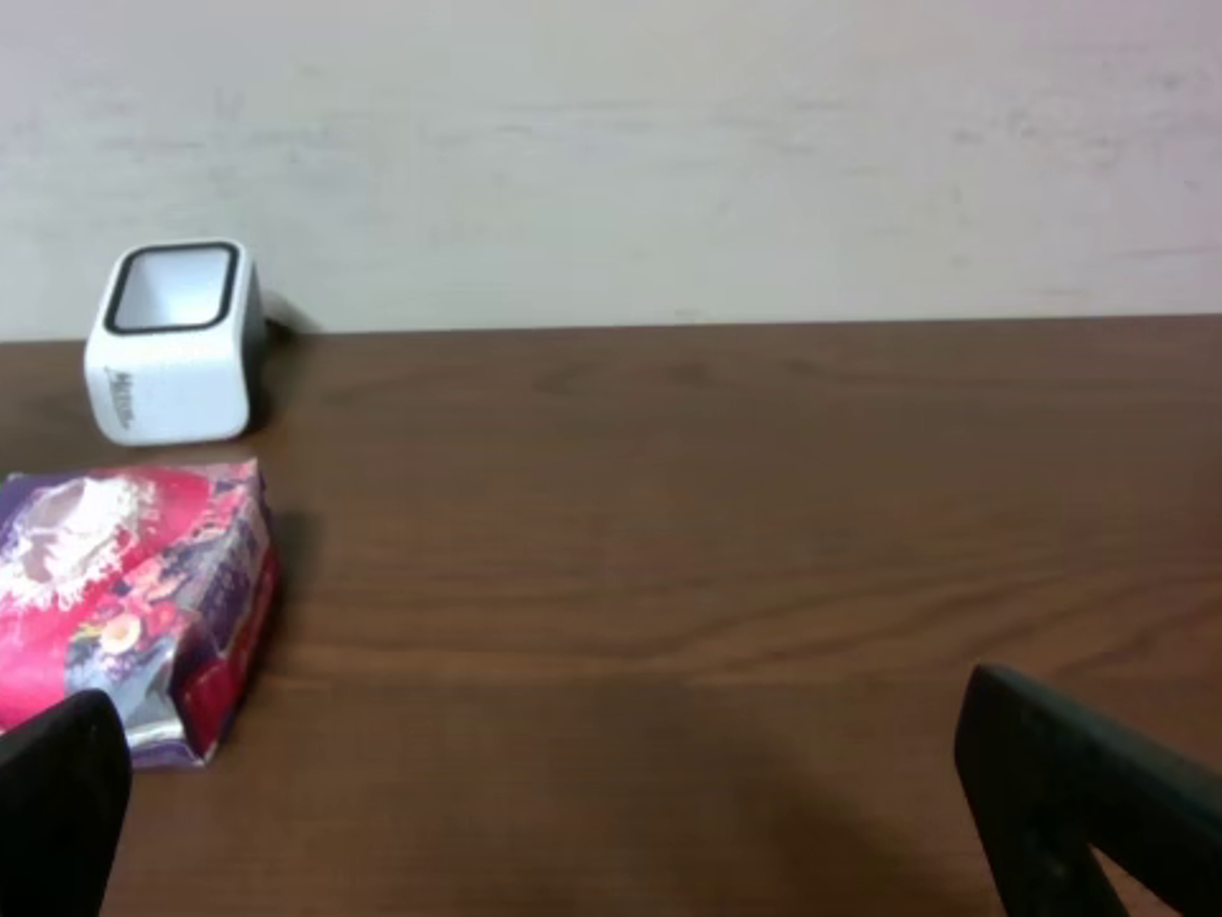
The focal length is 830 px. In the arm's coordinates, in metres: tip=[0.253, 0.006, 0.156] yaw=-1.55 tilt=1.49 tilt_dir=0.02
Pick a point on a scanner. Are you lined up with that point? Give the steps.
Scanner: pixel (179, 334)
Going straight down, the gripper lands: below the image
Gap right in the image ≈ -0.198 m
Gap up in the image ≈ 0.369 m
Image right, in the arm's axes = (cos(yaw), sin(yaw)) = (cos(-1.55), sin(-1.55)) = (0.021, -1.000)
Image up, in the arm's axes = (-sin(yaw), cos(yaw)) = (1.000, 0.021)
Move = gap right · image right + gap up · image up = -0.198 · (0.021, -1.000) + 0.369 · (1.000, 0.021) = (0.365, 0.206) m
Goal = tip + move = (0.253, 0.006) + (0.365, 0.206) = (0.618, 0.212) m
Length of the move = √(0.365² + 0.206²) = 0.419 m
Lined up (within 0.02 m)? 0.419 ≥ 0.02, so no
